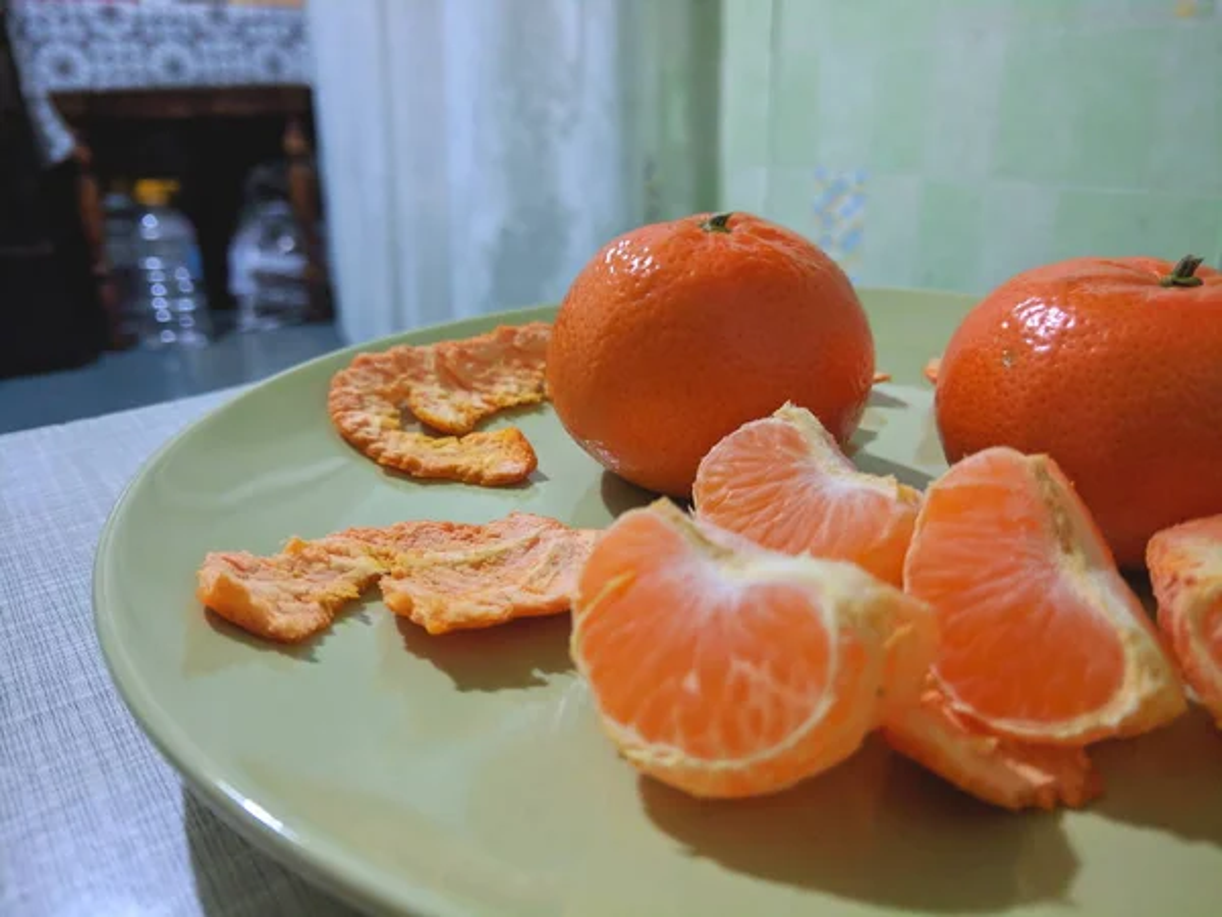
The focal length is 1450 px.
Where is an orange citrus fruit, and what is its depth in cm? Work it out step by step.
Location: (740, 655)
Edges: (573, 618), (919, 687)
Size in the image = sqrt((919 - 573)**2 + (687 - 618)**2) = 353 px
Actual size ~ 4.8 cm
Depth = focal length * actual size / size in the image = 1450 * 4.8 / 353 = 19.7 cm
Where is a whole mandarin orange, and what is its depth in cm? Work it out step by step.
Location: (703, 343)
Edges: (548, 384), (858, 302)
Size in the image = sqrt((858 - 548)**2 + (384 - 302)**2) = 321 px
Actual size ~ 6.3 cm
Depth = focal length * actual size / size in the image = 1450 * 6.3 / 321 = 28.5 cm
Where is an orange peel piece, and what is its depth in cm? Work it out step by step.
Location: (445, 404)
Edges: (332, 418), (544, 392)
Size in the image = sqrt((544 - 332)**2 + (418 - 392)**2) = 214 px
Actual size ~ 5.0 cm
Depth = focal length * actual size / size in the image = 1450 * 5.0 / 214 = 33.9 cm
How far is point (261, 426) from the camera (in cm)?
31.4
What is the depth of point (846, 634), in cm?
19.1
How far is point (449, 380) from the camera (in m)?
0.348
